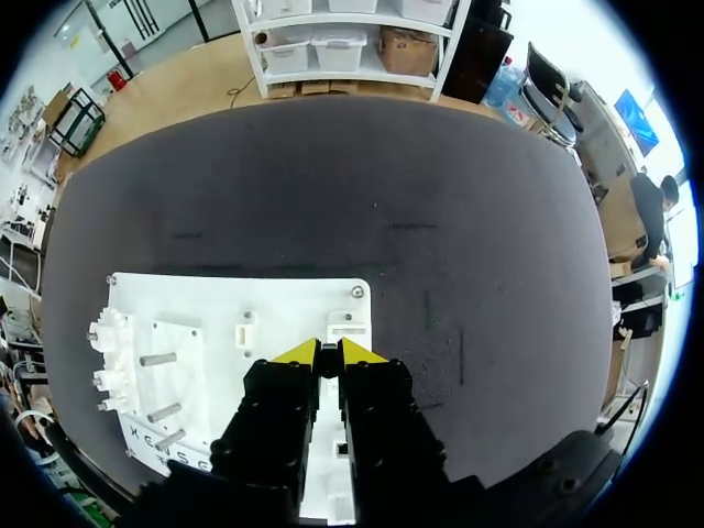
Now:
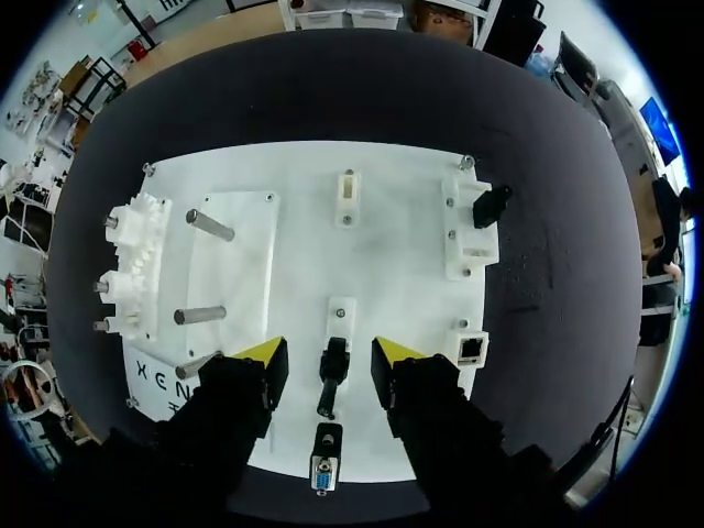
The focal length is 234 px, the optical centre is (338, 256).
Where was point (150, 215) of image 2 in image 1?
[119, 329]
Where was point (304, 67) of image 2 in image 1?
[223, 174]
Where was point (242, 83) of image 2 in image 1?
[174, 191]
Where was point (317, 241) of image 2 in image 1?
[231, 367]
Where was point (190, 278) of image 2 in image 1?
[156, 380]
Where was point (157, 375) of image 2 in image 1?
[146, 437]
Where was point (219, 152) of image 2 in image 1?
[159, 278]
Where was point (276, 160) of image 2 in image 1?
[198, 294]
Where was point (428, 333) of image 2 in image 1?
[320, 433]
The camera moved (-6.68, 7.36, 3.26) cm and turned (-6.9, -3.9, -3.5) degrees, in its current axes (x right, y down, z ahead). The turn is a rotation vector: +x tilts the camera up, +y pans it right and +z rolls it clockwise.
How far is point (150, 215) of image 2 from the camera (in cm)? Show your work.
Same point in image 1: (119, 329)
Lens distortion: too large to triangulate
Depth by eye ~ 13.7 cm
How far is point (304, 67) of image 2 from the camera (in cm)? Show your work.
Same point in image 1: (223, 174)
Lens distortion: too large to triangulate
Depth by eye ~ 17.8 cm
